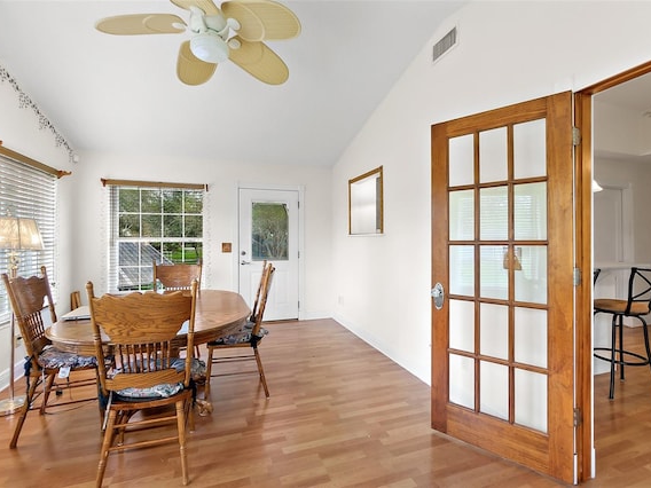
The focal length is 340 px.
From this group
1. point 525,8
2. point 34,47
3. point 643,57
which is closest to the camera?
point 643,57

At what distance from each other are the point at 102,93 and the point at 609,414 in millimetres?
5078

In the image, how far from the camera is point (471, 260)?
2122 mm

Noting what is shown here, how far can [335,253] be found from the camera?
531 centimetres

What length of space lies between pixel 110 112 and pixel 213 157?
1.34 meters

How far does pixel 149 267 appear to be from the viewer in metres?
4.67

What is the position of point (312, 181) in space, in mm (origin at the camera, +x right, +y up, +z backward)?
(-197, 959, -5304)

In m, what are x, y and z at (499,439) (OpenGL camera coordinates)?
(1.00, -1.13, -1.96)

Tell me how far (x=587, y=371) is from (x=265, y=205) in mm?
4217

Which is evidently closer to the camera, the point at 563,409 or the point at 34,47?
the point at 563,409

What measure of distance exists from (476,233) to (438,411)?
1177 millimetres

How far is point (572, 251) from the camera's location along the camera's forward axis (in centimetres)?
171

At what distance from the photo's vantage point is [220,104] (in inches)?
146

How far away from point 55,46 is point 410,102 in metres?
3.01

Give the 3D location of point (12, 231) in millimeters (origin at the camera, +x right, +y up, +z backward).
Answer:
(-2279, 88, -2576)

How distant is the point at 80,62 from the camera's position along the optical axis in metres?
3.00

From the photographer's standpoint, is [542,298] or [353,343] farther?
[353,343]

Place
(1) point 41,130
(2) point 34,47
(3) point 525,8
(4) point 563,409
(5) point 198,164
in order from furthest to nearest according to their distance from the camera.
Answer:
(5) point 198,164 → (1) point 41,130 → (2) point 34,47 → (3) point 525,8 → (4) point 563,409

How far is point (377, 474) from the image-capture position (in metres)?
1.82

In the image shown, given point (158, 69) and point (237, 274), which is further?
point (237, 274)

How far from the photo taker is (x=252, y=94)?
3577 mm

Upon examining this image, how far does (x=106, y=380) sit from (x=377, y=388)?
1963 millimetres

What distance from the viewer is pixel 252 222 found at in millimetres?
5047
